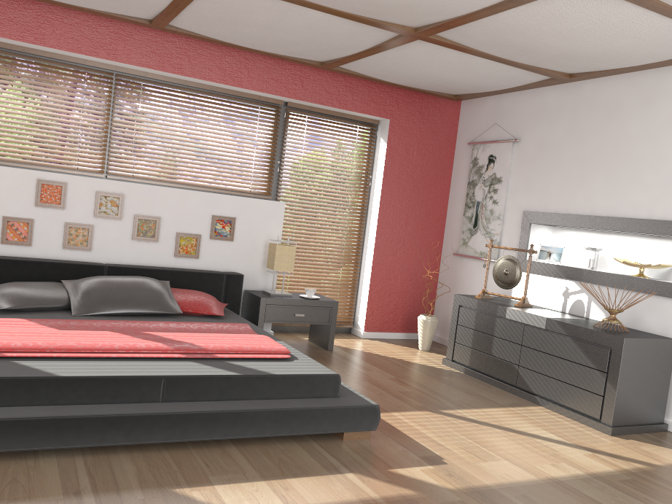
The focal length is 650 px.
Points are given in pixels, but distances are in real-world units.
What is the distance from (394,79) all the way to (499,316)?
2.19m

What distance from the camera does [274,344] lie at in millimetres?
3707

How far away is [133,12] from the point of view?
4535 mm

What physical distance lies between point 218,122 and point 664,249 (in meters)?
3.66

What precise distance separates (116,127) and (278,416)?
3.20 m

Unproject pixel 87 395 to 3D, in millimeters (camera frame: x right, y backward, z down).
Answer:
(-1082, -2824, 626)

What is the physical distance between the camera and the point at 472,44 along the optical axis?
4.31 meters

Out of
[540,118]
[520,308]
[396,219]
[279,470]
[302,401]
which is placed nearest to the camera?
[279,470]

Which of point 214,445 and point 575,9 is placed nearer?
point 214,445

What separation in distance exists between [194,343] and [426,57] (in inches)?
105

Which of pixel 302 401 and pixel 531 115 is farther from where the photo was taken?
pixel 531 115

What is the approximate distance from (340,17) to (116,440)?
9.18ft

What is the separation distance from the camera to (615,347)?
3963mm

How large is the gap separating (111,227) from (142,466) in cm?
270

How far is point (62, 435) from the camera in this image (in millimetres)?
2643

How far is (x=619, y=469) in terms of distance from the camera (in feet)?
10.9

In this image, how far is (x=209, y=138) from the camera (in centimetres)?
561

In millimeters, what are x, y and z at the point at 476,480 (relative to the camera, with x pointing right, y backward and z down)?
(648, -2959, 1053)

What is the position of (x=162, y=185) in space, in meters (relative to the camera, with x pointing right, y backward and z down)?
(-1.45, -5.44, -0.55)

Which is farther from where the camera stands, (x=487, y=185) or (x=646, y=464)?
(x=487, y=185)

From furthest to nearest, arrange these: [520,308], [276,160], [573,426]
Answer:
[276,160] → [520,308] → [573,426]

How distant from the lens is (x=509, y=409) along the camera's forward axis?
14.0 ft

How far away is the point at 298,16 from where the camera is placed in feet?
13.4
